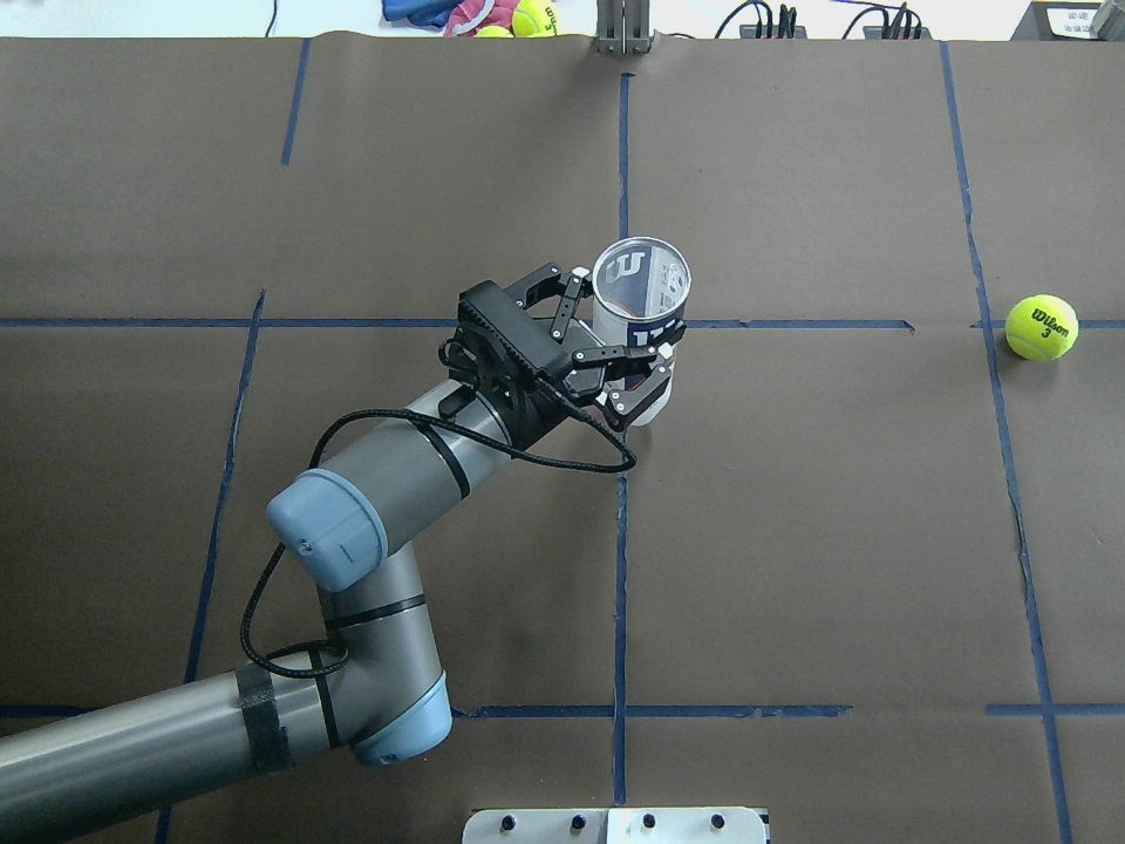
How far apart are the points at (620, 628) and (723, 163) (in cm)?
55.4
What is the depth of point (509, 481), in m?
0.834
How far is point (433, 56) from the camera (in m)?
1.025
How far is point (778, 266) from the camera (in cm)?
92.8
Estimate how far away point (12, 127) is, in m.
0.983
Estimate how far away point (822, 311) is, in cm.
90.3
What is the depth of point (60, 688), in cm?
75.7
